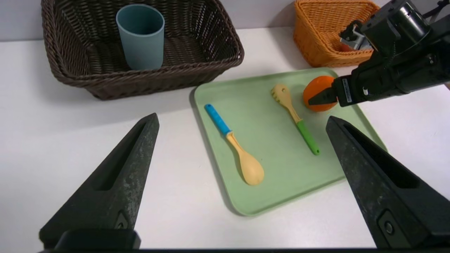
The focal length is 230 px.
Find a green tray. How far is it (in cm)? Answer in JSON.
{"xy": [299, 171], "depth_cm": 43.1}
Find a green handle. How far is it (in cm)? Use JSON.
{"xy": [308, 138], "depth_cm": 46.3}
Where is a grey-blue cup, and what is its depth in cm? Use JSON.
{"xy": [139, 19], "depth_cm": 38.6}
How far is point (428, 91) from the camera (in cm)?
65.5
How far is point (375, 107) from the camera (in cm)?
57.1
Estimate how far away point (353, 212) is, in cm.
41.7
